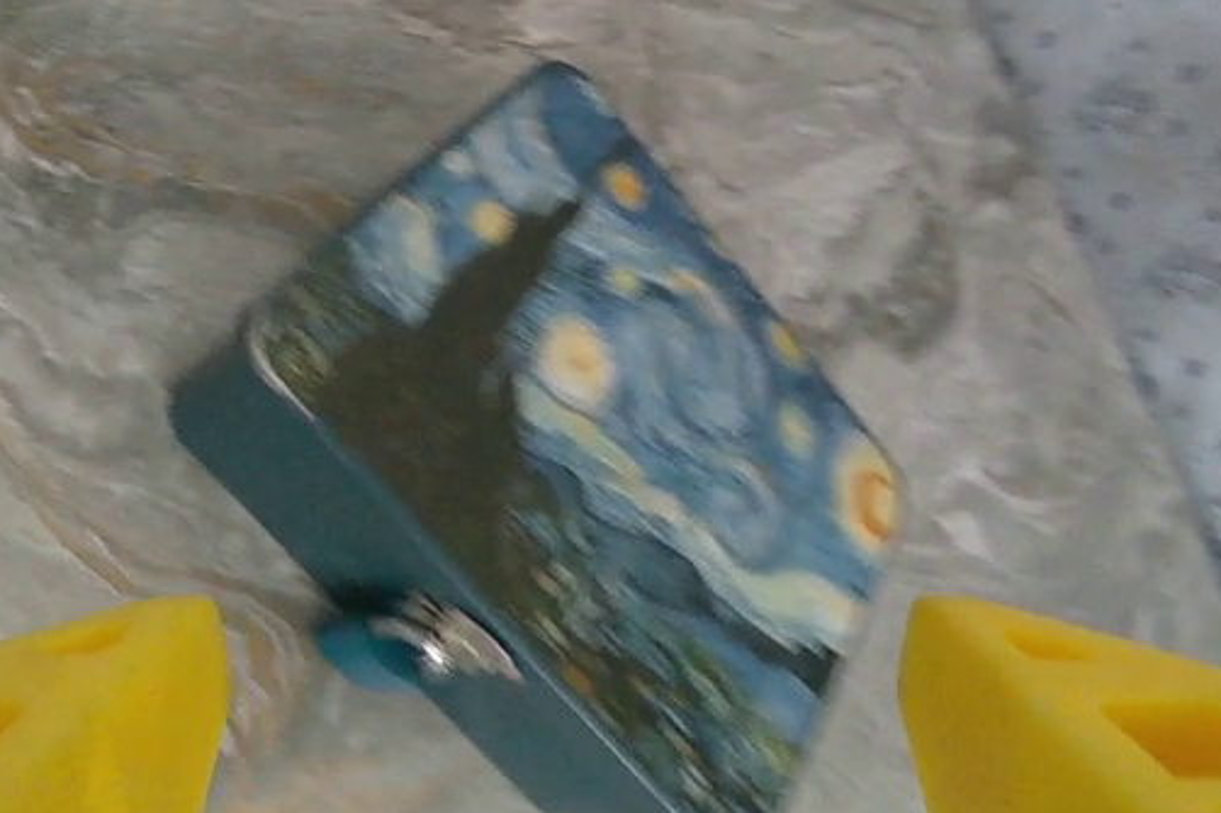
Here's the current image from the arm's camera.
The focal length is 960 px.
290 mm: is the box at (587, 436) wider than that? no
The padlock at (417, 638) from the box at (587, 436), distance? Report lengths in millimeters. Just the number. 62
